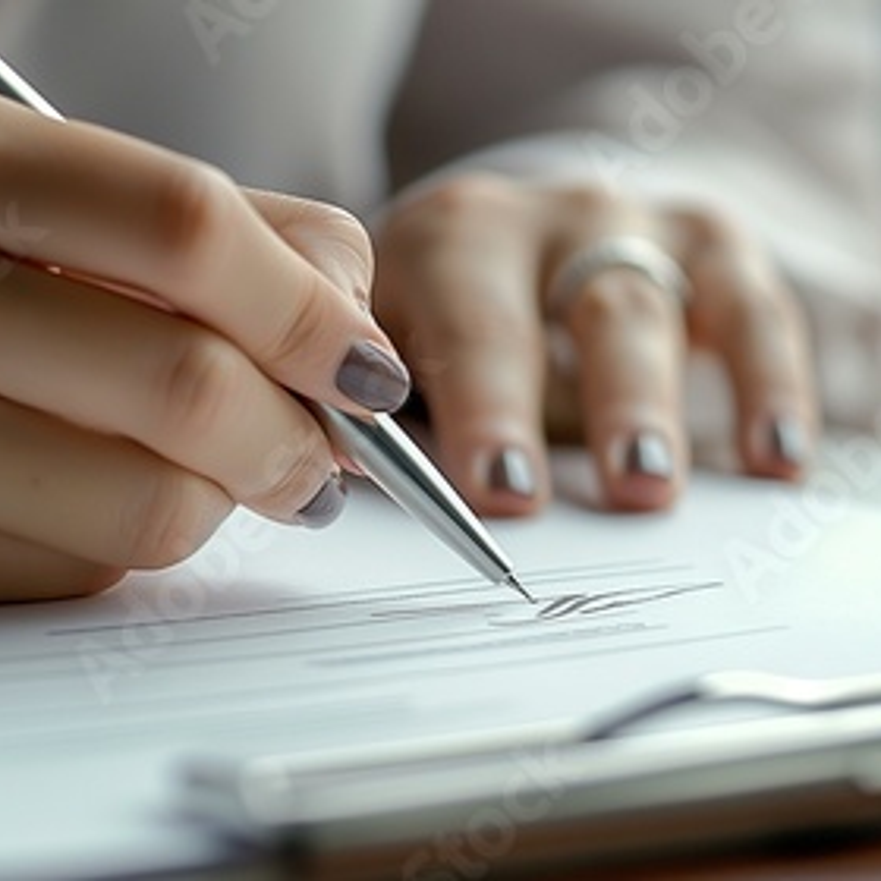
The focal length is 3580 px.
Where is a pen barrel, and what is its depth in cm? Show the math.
Location: (416, 486)
Edge pixels: (316, 407), (508, 577)
Apparent size = sqrt((508 - 316)^2 + (577 - 407)^2) = 256 px
Real size: about 3.4 cm
Distance = focal length * real size / apparent size = 3580 * 3.4 / 256 = 47.5 cm
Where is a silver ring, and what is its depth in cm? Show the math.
Location: (611, 262)
Edge pixels: (555, 278), (678, 262)
Apparent size = sqrt((678 - 555)^2 + (278 - 262)^2) = 124 px
Real size: about 2.1 cm
Distance = focal length * real size / apparent size = 3580 * 2.1 / 124 = 60.6 cm
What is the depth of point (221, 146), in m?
0.698
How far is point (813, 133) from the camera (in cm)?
76.6
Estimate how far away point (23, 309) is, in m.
0.448
